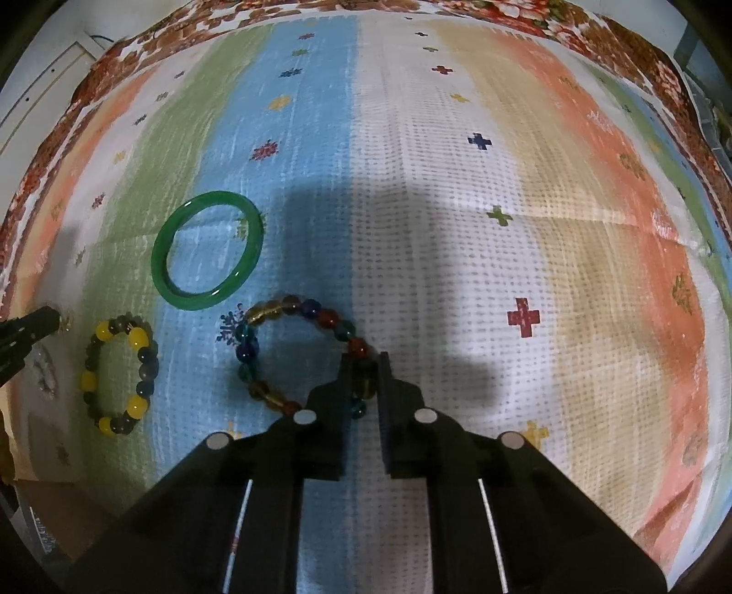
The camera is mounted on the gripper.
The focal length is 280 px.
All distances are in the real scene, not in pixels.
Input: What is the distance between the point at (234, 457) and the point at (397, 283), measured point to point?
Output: About 9.8 centimetres
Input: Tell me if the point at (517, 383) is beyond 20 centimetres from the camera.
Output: Nope
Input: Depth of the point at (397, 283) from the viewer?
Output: About 13.0 centimetres
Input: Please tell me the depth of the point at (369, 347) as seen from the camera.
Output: About 12.1 centimetres
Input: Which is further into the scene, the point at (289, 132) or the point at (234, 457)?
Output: The point at (289, 132)
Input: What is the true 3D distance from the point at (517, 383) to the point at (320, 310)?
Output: About 9.8 centimetres
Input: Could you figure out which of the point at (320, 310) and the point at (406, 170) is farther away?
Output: The point at (406, 170)
